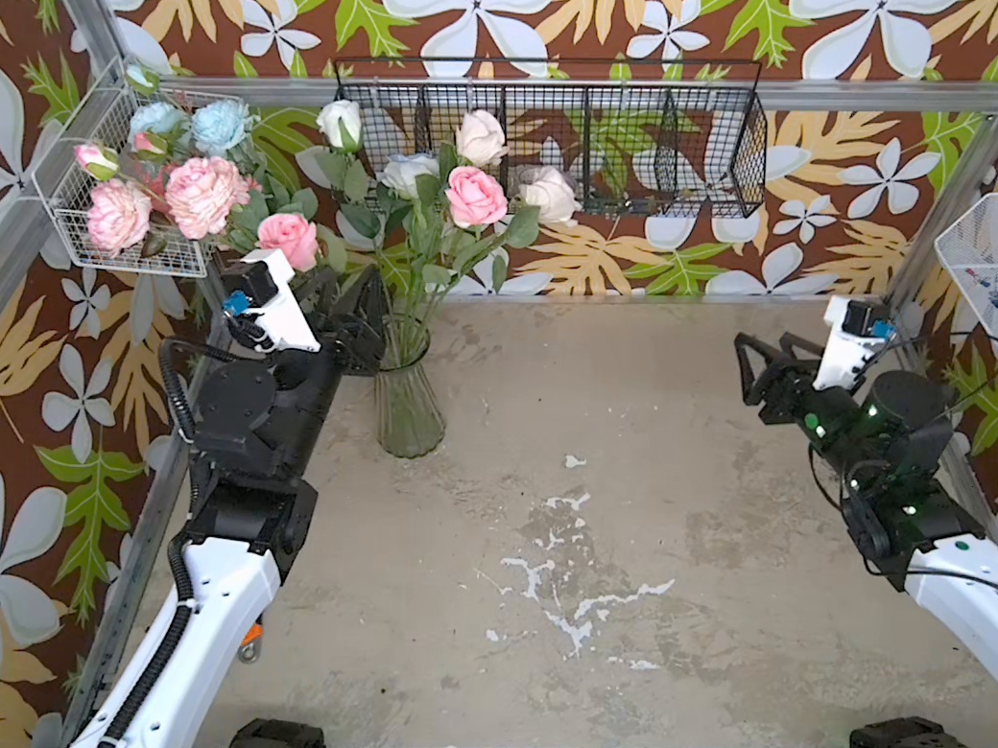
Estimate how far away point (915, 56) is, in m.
0.930
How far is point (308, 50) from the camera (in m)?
0.923
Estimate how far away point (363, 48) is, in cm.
91.9
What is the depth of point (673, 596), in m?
0.905
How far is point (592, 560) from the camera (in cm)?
93.1
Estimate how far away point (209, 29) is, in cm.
90.1
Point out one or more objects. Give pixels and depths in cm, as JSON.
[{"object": "bluish white rose", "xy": [400, 172], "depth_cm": 81.7}]
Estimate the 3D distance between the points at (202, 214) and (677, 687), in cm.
73.0
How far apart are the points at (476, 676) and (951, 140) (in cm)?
100.2
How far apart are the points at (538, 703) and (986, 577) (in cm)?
50.1
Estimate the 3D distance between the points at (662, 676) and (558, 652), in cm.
12.7
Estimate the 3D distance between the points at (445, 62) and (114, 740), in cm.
83.0
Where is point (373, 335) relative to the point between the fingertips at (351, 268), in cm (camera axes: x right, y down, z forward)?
2.7, 6.6, -2.7
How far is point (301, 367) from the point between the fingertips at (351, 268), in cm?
12.2
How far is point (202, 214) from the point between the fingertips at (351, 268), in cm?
13.7
